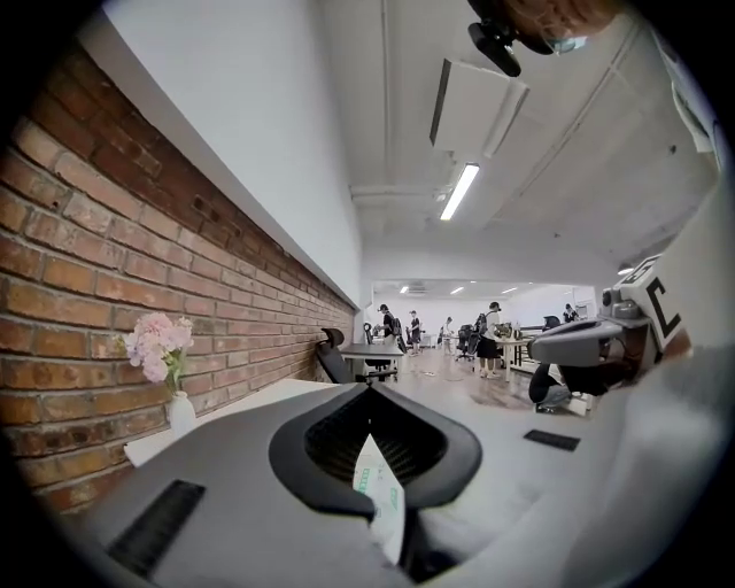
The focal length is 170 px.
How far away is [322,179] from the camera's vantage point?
3.451ft

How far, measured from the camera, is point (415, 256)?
3.675m

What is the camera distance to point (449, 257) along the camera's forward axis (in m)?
3.556

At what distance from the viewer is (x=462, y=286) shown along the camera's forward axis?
4243 millimetres

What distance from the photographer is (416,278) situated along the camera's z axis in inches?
143.46

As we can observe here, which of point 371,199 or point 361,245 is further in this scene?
point 361,245

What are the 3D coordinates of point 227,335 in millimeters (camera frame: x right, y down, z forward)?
(-496, 143, 509)

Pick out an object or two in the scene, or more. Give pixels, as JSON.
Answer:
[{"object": "pack", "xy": [379, 484]}]

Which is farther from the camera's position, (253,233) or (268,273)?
(268,273)

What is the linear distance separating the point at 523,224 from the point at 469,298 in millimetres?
2294

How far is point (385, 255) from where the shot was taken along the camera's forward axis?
3.764 metres

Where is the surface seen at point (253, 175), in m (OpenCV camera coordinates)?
(-0.361, -0.380, 0.420)

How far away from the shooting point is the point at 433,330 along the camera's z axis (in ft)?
14.767

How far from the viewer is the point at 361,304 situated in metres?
3.670

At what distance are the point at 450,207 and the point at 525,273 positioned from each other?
261.5 centimetres

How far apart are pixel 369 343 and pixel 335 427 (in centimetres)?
347.8

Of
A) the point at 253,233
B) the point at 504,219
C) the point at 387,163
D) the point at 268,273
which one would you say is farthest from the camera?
the point at 504,219

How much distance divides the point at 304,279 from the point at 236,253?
0.649 metres
